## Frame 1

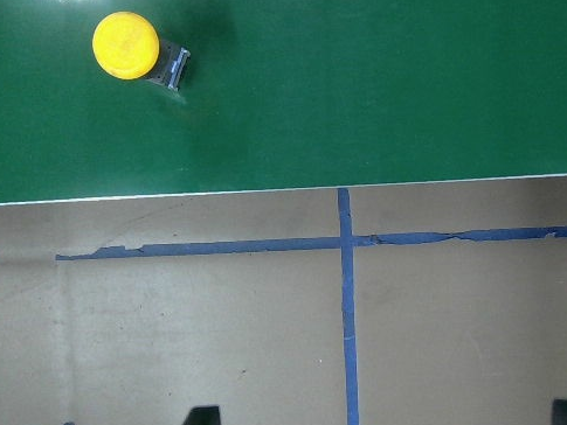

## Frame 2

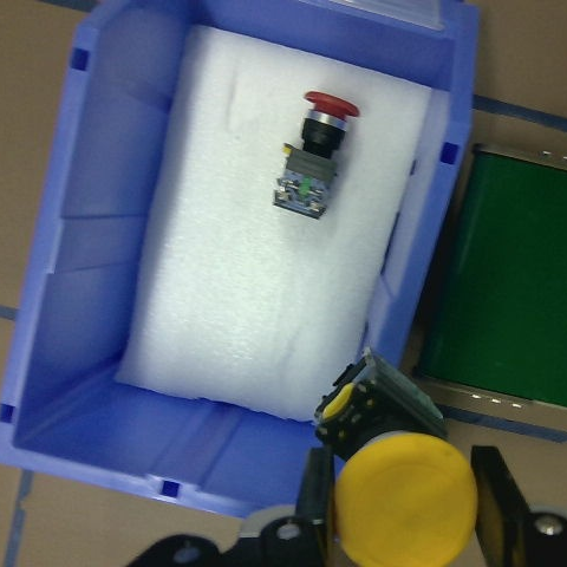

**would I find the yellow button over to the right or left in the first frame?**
Left

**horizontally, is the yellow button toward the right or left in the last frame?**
Right

